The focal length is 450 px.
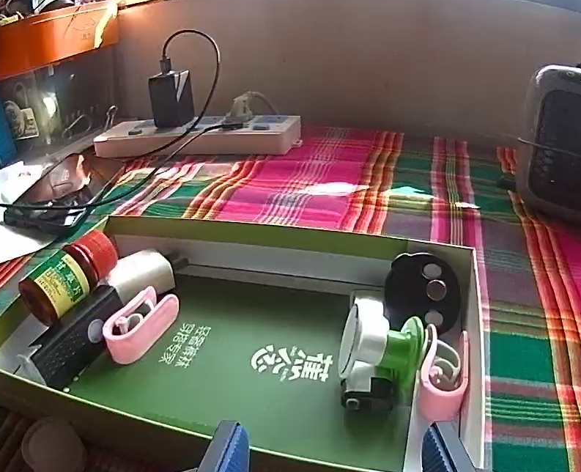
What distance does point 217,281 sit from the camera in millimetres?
278

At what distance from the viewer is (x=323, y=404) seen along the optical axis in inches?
7.51

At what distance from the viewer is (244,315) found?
0.813 feet

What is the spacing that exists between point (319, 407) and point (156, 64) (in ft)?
2.11

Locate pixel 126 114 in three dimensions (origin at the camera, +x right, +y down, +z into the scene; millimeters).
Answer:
(-285, -219, 734)

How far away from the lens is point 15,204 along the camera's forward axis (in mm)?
358

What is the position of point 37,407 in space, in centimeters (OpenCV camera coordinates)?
(-12.0, 7.3, 17.5)

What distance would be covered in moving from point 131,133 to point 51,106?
18.6cm

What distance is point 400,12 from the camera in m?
0.52

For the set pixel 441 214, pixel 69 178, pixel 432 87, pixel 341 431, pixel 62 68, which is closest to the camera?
pixel 341 431

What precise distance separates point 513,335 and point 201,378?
169 mm

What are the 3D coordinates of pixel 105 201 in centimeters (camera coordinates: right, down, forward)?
(-16.9, -3.6, 39.1)

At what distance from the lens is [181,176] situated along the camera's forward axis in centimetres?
45.2

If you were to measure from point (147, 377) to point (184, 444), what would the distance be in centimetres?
7.3

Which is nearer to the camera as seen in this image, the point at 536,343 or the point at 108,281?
the point at 536,343

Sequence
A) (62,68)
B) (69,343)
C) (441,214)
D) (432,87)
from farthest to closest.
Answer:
(62,68)
(432,87)
(441,214)
(69,343)

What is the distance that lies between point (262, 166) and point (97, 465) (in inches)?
13.14

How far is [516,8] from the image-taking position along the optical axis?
1.488 feet

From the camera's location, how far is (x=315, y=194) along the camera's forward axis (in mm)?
388

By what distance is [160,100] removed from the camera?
1.677ft

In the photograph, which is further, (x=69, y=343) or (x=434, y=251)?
(x=434, y=251)

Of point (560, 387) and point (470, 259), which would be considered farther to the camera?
point (470, 259)

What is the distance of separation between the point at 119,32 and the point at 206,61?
0.585ft
